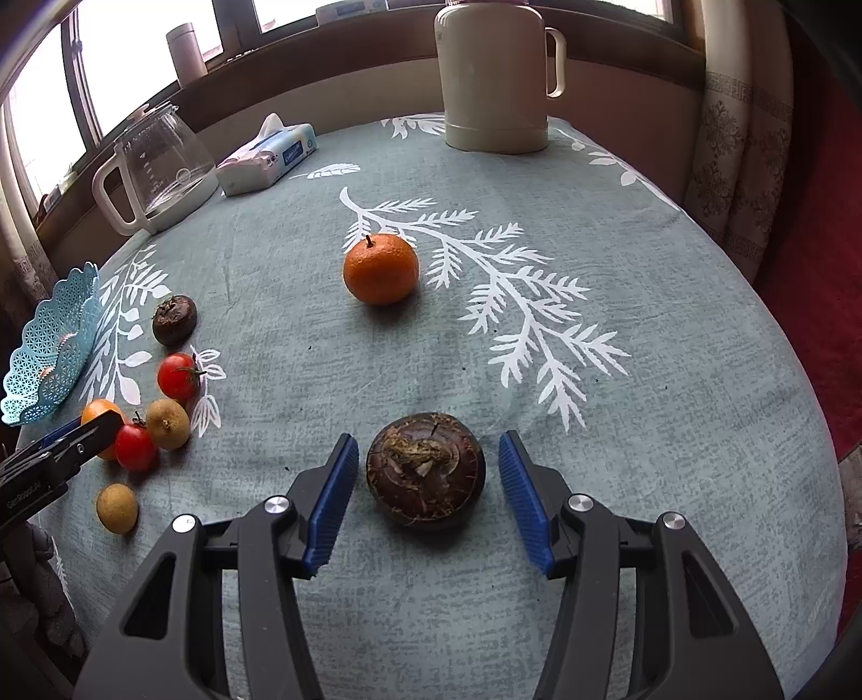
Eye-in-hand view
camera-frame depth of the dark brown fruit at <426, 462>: 10.0 centimeters.
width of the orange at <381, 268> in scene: 3.9 centimeters.
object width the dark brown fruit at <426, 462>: 3.9 centimeters.
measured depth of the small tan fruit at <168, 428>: 12.7 centimeters.
